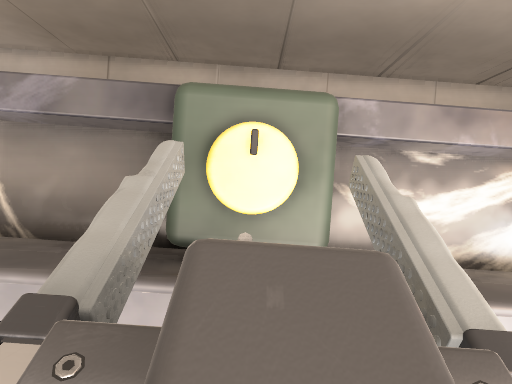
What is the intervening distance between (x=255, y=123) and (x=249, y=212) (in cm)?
4.9

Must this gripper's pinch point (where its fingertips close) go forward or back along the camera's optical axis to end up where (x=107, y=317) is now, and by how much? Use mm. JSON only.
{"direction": "back", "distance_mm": 81}

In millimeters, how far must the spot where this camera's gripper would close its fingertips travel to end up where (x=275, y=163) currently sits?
23

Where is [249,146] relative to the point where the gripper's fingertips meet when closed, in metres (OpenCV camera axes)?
(-0.009, -0.011, 0.022)

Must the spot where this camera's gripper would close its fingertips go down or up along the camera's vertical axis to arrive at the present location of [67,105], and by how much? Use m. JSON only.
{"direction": "up", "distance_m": 0.040}

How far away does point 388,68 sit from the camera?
1029 millimetres

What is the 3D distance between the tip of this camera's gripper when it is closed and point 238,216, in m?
0.046

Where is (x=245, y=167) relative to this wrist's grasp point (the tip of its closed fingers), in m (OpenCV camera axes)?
(-0.012, 0.000, 0.022)

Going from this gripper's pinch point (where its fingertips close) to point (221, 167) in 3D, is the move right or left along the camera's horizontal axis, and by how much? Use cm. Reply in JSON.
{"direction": "left", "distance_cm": 2.5}

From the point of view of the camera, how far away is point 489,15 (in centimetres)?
70.0

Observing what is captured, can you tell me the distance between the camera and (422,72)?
1.042 meters

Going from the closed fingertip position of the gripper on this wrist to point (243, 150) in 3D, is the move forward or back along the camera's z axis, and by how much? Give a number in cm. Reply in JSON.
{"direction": "forward", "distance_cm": 2.2}

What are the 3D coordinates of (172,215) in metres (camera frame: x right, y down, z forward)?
(-0.049, 0.014, 0.201)

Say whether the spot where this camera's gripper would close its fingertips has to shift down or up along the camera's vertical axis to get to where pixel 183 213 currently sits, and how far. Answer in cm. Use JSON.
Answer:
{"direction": "down", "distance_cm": 2.6}

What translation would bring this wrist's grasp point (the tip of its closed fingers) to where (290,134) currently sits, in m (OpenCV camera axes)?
(0.014, -0.020, 0.032)

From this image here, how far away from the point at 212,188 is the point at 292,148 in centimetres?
5.0

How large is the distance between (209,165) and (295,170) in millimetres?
48

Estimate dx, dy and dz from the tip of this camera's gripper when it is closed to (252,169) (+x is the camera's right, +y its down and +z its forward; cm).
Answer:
(-0.8, 0.1, 2.2)

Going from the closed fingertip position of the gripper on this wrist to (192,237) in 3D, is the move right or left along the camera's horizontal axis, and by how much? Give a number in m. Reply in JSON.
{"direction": "left", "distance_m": 0.043}

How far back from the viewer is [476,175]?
0.263m
